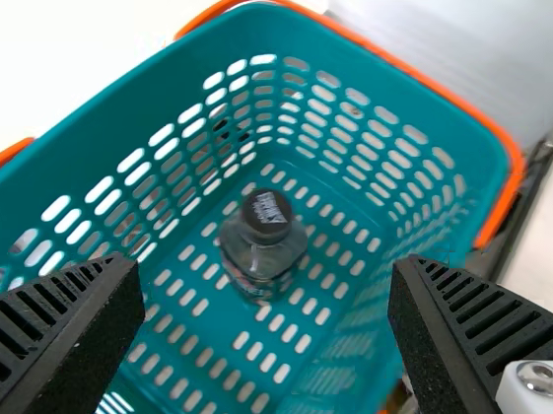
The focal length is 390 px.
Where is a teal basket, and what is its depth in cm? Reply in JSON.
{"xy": [264, 99], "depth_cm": 41.5}
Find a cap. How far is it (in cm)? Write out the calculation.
Pixel: (266, 209)
Opposite edges: (255, 189), (280, 240)
Size in pixels = sqrt((280 - 255)^2 + (240 - 189)^2) = 57 px
True size: about 4.2 cm
Depth = focal length * true size / size in pixels = 390 * 4.2 / 57 = 28.7 cm
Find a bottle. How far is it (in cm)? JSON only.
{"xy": [262, 237], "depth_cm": 27.2}
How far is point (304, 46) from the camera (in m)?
0.364
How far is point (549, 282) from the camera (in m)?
0.312
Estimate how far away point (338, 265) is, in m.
0.448
